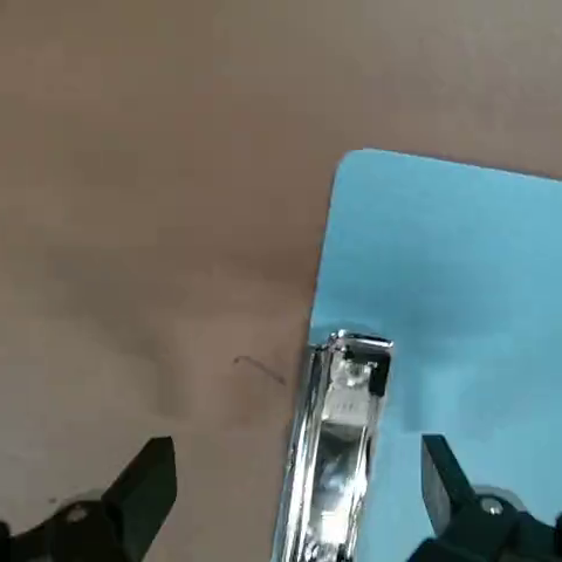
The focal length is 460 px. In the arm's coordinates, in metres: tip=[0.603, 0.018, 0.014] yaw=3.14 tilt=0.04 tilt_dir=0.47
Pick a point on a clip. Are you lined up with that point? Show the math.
Clip: pixel (343, 440)
Where the gripper would land: (303, 434)
Gap right in the picture ≈ 0.014 m
Gap up in the picture ≈ -0.002 m
Picture right, in the arm's axes = (cos(yaw), sin(yaw)) = (cos(3.14), sin(3.14)) = (-1.000, 0.002)
Picture up, in the arm's axes = (-sin(yaw), cos(yaw)) = (-0.002, -1.000)
Move = gap right · picture right + gap up · picture up = 0.014 · (-1.000, 0.002) + (-0.002) · (-0.002, -1.000) = (-0.014, 0.002) m
Target = tip + move = (0.603, 0.018) + (-0.014, 0.002) = (0.589, 0.020) m
Length of the move = √((-0.014)² + 0.002²) = 0.014 m
Lined up (within 0.02 m)? 0.014 < 0.02, so yes
